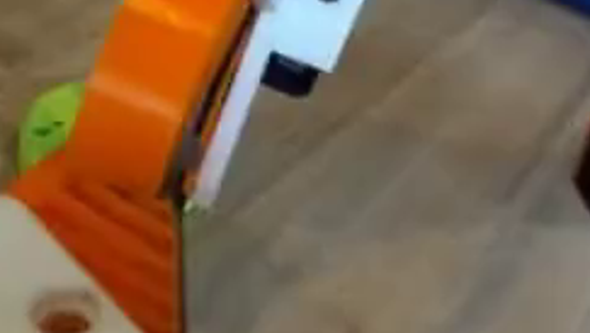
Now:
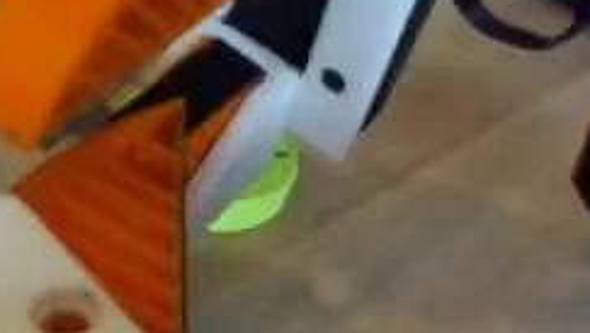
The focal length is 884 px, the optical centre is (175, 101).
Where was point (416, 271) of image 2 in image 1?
[341, 236]
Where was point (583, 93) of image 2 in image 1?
[486, 33]
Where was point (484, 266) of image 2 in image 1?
[407, 220]
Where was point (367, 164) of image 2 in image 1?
[283, 136]
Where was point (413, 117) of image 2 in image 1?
[323, 82]
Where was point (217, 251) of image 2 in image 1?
hidden
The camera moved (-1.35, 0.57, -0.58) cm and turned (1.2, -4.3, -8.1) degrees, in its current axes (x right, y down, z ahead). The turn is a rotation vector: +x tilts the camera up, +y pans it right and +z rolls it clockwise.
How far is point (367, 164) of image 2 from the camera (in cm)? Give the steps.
Same point in image 1: (283, 136)
Lens distortion: small
Without the rotation = (283, 136) rotated by (-1.2, 4.3, 8.1) degrees = (344, 175)
Shift in x = 344 - 367 = -23 px
Pixels from centre = 344 - 175 = 169 px
Depth = (focal length * move right - pixels from centre * move ahead) / shift = (884 * (-1.35) - 169 * (-0.58)) / (-23) = (-1193.4 - (-98.02)) / (-23) = -1095.38 / (-23) = 47.6 cm
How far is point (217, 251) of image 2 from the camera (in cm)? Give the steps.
Same point in image 1: hidden, so can't triangulate
Depth by eye ~ 38.9 cm
